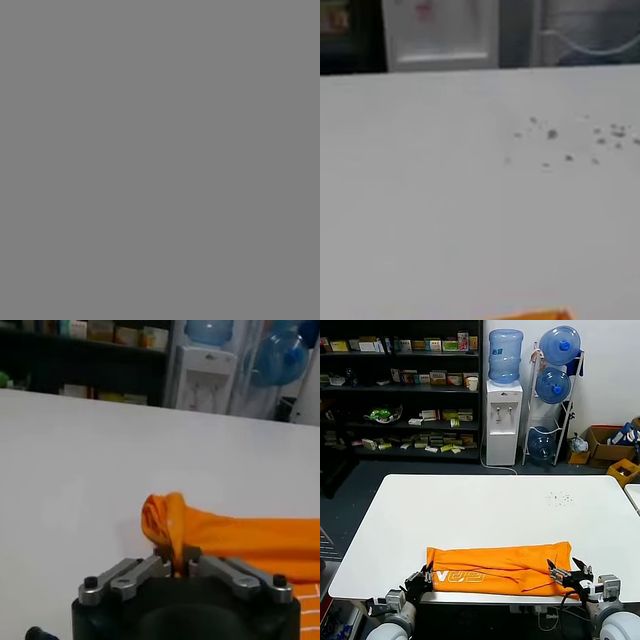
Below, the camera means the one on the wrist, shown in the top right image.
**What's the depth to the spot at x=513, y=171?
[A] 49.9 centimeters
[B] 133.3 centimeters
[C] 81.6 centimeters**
[A]

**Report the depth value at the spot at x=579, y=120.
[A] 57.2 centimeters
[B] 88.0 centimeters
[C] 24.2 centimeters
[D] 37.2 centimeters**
[A]

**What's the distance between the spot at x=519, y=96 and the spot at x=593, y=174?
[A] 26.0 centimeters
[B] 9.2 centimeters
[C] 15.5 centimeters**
[C]

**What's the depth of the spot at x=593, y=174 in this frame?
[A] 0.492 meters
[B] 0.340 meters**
[A]

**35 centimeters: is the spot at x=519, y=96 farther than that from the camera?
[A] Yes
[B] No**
[A]

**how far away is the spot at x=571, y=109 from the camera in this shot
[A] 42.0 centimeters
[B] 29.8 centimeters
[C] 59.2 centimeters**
[C]

